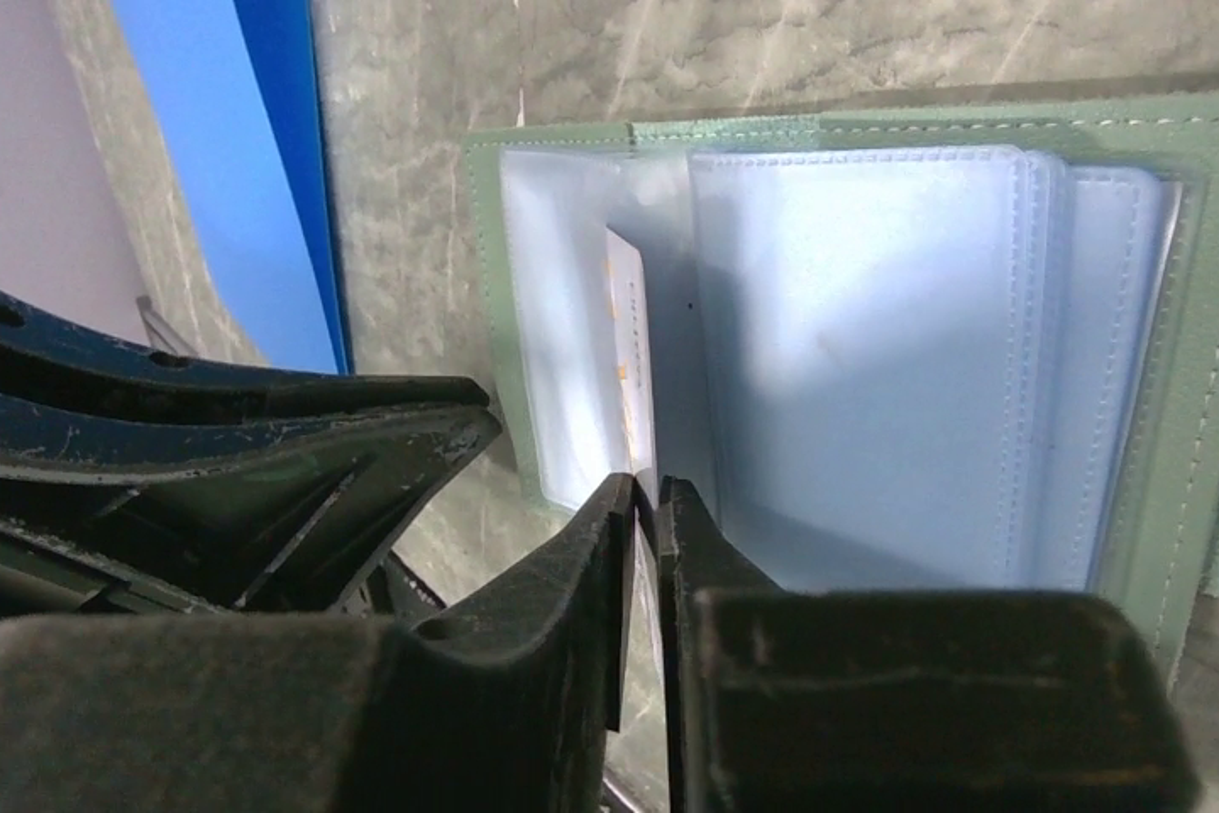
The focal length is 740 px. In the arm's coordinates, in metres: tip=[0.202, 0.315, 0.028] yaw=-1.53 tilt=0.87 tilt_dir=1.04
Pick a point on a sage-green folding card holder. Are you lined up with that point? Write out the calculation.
Sage-green folding card holder: at (1216, 143)
Going straight down, the gripper lands at: (716, 460)
Error right in the image ~ 0.076 m
Error up in the image ~ 0.072 m
Image right, in the arm's axes = (cos(yaw), sin(yaw)) = (cos(-1.53), sin(-1.53)) = (0.041, -0.999)
Image up, in the arm's axes = (-sin(yaw), cos(yaw)) = (0.999, 0.041)
Move = error right * image right + error up * image up = 0.076 * (0.041, -0.999) + 0.072 * (0.999, 0.041) = (0.075, -0.073) m
New position = tip + move = (0.202, 0.315) + (0.075, -0.073) = (0.277, 0.242) m
Distance to move = sqrt(0.075**2 + (-0.073)**2) = 0.105 m
Lined up (within 0.02 m)? 0.105 >= 0.02, so no
